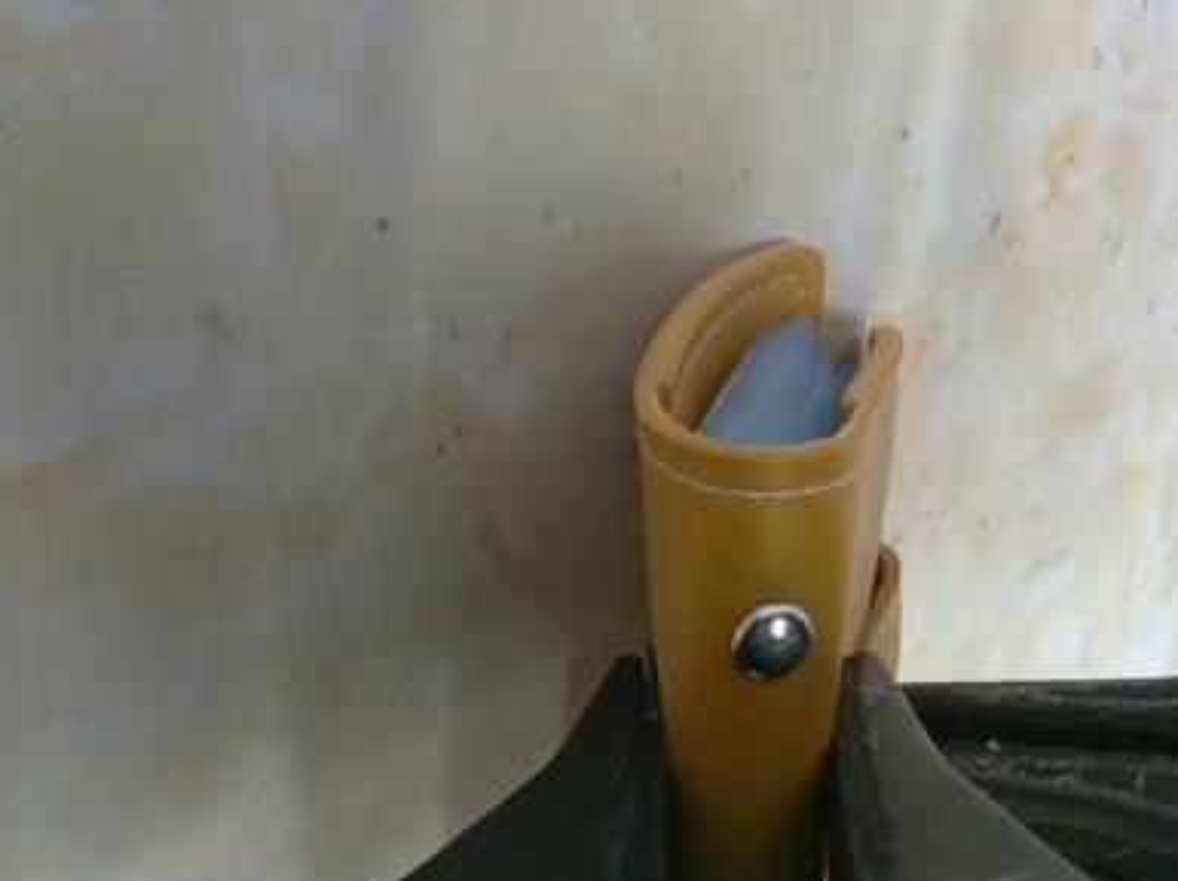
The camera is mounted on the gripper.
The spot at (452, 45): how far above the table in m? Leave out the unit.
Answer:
0.000
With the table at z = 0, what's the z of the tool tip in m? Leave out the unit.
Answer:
0.019
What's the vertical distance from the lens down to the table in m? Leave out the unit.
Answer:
0.102
